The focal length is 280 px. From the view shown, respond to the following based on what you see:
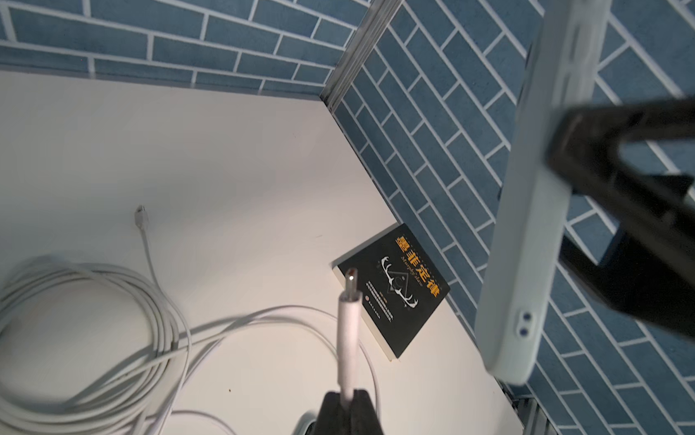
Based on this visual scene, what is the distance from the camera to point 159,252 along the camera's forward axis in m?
0.28

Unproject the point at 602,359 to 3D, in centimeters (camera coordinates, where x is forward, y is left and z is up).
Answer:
(43.2, -41.0, -21.4)

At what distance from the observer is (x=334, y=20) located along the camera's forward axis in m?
0.53

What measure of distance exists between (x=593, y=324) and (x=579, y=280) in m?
0.44

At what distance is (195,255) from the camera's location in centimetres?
29.9

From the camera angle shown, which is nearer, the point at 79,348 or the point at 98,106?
the point at 79,348

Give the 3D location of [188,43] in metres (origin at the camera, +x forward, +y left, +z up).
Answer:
(0.416, 0.230, 0.233)

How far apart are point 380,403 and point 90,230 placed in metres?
0.36

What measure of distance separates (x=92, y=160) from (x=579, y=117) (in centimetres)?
38.9

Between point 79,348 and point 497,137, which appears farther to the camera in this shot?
point 497,137

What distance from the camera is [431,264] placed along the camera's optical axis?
513 mm

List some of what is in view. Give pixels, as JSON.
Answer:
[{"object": "charging cable", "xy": [351, 340]}]

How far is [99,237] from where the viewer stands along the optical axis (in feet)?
0.84

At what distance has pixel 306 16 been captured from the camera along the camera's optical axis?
0.49 m

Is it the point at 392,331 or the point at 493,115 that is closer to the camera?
the point at 392,331

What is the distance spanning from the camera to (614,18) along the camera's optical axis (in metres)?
0.36

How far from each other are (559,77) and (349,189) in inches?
16.85

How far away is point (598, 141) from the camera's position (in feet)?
0.25
